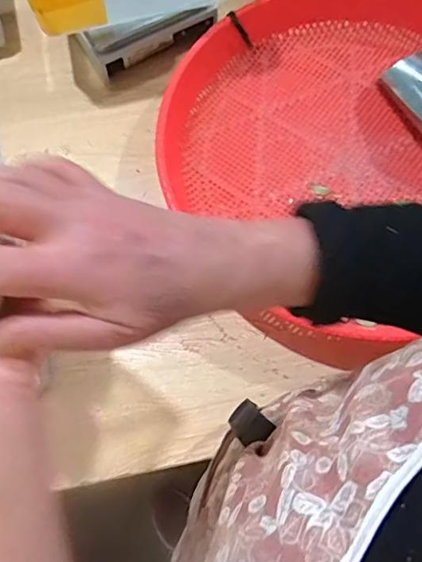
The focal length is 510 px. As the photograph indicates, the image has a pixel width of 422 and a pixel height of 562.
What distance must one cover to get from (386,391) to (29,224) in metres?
0.191

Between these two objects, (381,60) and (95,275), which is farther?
(381,60)

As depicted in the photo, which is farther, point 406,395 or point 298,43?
point 298,43

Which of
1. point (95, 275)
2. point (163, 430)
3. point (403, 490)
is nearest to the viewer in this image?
point (403, 490)

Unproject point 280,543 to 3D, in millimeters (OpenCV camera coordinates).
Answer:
(30, 112, 222)

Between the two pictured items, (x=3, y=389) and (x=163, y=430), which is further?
(x=163, y=430)

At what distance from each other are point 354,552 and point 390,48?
2.378 feet

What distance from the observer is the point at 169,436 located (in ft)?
1.865

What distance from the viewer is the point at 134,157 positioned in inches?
26.96

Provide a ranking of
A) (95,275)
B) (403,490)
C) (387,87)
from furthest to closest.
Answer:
1. (387,87)
2. (95,275)
3. (403,490)

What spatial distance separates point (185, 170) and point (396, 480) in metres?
0.526

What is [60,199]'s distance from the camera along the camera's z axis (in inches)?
9.50

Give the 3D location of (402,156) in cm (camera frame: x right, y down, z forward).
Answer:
(25.2, -16.4, 66.8)

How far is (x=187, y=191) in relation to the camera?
2.142 ft

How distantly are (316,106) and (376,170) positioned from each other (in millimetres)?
132

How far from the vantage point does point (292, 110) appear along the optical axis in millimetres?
705

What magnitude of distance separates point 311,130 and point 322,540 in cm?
58.6

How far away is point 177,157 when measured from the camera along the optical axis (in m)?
0.661

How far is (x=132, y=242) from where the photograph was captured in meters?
0.239

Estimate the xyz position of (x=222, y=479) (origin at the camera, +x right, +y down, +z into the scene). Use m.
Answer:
(0.010, 0.166, 0.432)

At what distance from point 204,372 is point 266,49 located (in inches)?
18.59

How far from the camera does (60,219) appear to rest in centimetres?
23.2

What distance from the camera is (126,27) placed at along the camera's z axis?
675 millimetres
